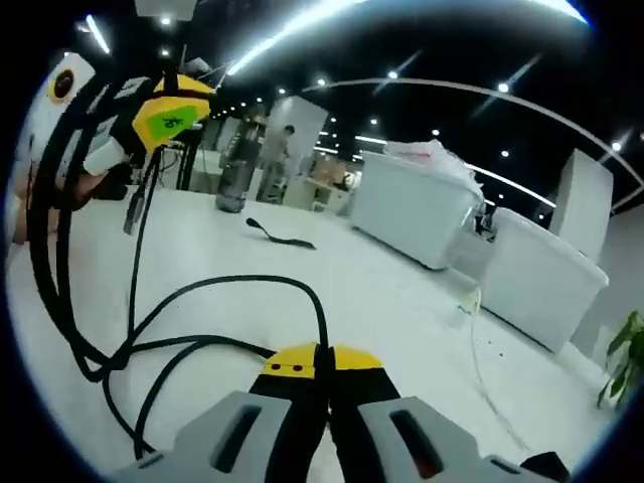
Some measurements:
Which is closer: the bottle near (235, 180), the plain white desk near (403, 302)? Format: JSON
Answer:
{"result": "plain white desk"}
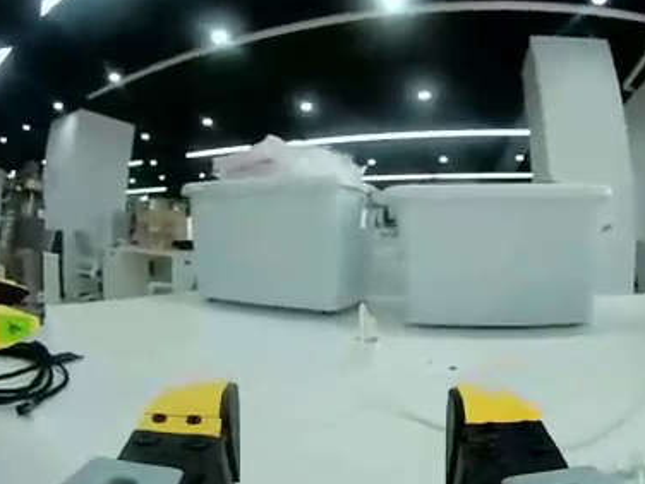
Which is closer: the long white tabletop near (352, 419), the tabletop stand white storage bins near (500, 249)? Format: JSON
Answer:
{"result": "long white tabletop"}
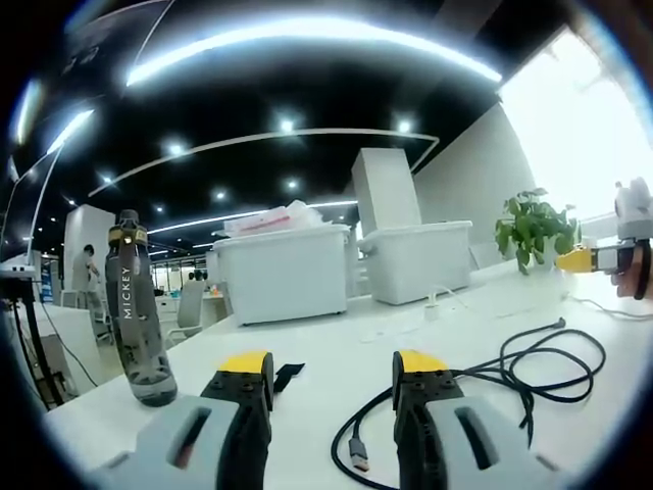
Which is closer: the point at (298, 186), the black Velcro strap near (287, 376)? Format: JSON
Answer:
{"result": "black Velcro strap near (287, 376)"}
